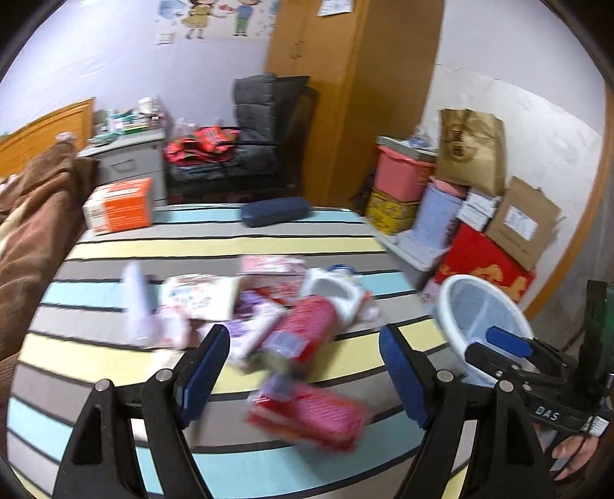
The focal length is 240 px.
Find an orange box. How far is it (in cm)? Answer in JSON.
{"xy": [116, 207], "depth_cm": 29.7}
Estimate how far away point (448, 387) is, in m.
0.062
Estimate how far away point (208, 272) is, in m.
0.299
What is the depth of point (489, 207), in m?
0.650
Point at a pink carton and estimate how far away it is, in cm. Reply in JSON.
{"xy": [276, 276], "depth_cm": 24.7}
